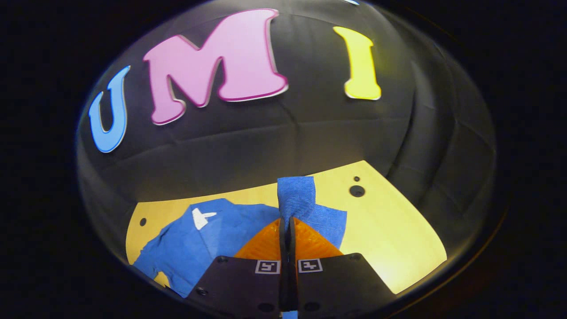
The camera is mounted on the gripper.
Going by depth from the camera, is point (302, 241) the nearer one relative to point (170, 136)? Reply YES or NO. YES
Can you tell how far point (389, 81) is from the camera (cm)? approx. 30.3 cm
Give me the range from the camera to point (192, 139). In cm, please. approx. 32.3 cm
what depth is point (351, 144) at
In cm, please. approx. 45.4 cm
What is the distance between the camera and point (205, 68) (cm)? approx. 21.2 cm
